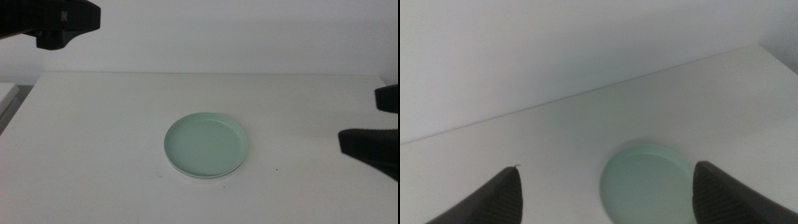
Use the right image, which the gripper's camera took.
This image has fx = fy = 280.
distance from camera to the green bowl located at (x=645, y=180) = 20.9 in
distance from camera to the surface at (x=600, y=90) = 27.3 in
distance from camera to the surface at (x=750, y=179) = 21.3 in
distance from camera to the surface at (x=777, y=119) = 25.3 in
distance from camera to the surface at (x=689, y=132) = 24.2 in
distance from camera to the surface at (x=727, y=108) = 26.0 in
